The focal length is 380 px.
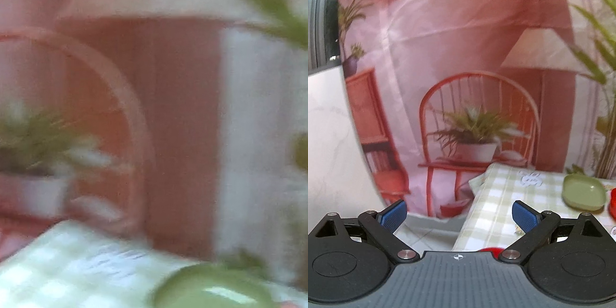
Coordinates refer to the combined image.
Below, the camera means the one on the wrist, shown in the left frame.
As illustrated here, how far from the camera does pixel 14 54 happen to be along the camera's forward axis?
0.561m

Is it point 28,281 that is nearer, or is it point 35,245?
point 28,281

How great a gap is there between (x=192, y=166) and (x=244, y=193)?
84mm

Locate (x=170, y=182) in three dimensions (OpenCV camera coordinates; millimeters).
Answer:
(25, 42, 586)

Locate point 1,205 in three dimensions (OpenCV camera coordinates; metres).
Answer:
(-0.291, 0.093, 0.700)

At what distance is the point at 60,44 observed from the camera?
538mm

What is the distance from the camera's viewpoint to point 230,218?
57.2 centimetres

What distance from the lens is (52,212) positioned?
676mm

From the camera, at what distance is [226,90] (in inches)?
19.72

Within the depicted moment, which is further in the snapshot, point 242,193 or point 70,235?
point 70,235

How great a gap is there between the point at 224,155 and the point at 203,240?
149mm

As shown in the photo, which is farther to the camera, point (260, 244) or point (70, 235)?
point (70, 235)

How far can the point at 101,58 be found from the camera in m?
0.531

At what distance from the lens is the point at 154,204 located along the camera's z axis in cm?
61.0

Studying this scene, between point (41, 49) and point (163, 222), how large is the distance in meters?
0.329

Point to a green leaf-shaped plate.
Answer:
(210, 305)

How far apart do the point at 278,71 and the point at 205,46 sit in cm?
9.7

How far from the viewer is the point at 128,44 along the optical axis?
0.514m
